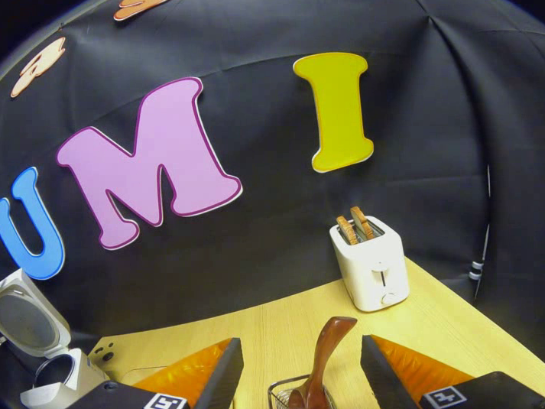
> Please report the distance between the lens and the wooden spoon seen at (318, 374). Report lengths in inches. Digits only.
7.8
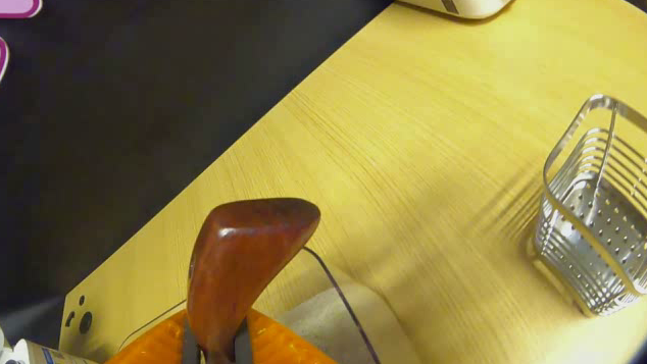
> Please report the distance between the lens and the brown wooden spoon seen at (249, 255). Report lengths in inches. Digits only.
3.5
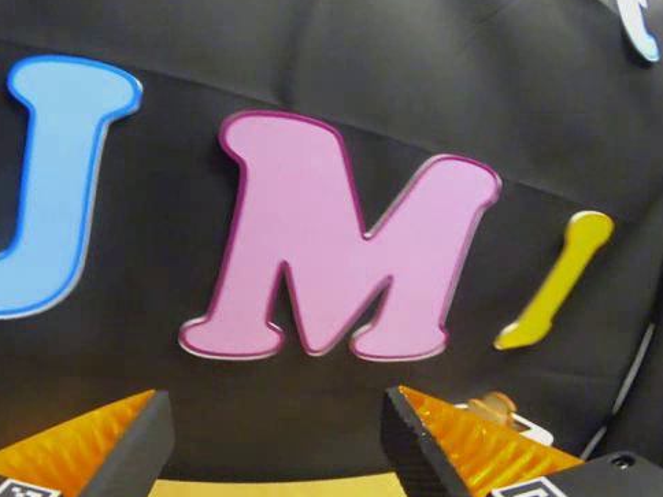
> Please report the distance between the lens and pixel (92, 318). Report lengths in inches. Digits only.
16.2
